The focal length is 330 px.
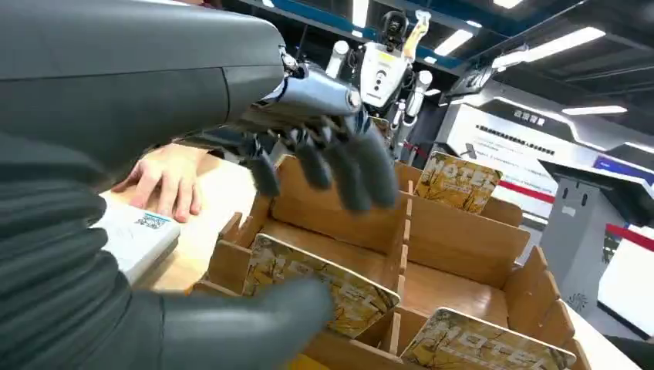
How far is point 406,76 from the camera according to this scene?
191.7cm

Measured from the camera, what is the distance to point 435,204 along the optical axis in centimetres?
24.4

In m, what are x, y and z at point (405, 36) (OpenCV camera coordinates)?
(0.423, -0.873, 1.907)

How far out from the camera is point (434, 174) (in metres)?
0.234

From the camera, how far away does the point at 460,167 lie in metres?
0.231

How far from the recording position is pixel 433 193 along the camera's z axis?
241mm

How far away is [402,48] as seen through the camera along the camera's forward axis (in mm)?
1894

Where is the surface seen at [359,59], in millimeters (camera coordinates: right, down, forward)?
(161, -747, 1933)

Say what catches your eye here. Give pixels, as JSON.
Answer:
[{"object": "card", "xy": [348, 298]}]

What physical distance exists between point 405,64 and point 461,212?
1.799 m

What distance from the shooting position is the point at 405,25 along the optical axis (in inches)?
74.41

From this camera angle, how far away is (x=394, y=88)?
6.176ft
